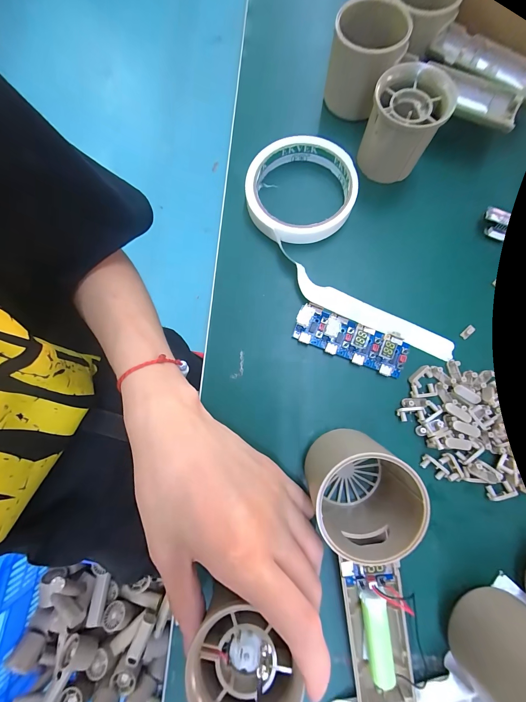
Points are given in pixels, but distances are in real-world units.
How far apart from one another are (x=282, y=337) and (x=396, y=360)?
0.088 meters

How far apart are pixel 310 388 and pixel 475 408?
0.382 ft

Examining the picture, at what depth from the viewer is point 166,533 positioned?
145 mm

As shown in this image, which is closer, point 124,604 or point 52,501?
point 52,501

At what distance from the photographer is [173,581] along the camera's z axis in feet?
0.497

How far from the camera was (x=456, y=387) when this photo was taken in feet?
0.644

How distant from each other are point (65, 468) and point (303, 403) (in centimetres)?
24.1

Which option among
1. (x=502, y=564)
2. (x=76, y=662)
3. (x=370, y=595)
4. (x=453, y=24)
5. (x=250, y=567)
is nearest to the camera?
(x=250, y=567)

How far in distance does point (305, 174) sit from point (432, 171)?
0.109m

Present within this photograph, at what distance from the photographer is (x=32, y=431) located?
22.0 centimetres

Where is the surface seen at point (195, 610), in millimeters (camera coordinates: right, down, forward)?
(-38, 145, 150)

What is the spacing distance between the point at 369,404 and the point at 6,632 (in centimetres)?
92.8

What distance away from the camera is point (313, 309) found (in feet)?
0.685

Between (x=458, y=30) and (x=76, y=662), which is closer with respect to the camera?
(x=458, y=30)

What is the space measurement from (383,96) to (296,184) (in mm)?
89

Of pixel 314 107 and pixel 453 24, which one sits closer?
pixel 453 24

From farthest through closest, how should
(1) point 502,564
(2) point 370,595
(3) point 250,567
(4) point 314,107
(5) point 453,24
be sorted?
(4) point 314,107 → (5) point 453,24 → (1) point 502,564 → (2) point 370,595 → (3) point 250,567

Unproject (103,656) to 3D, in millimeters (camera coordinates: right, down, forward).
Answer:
(-369, 708, 625)

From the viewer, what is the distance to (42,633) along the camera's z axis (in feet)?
2.040

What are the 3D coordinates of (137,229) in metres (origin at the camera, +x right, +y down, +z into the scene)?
(-0.116, -0.112, 0.249)

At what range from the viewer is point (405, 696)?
0.525 ft

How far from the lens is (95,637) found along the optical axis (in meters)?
0.640

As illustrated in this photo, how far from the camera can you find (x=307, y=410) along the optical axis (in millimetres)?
205
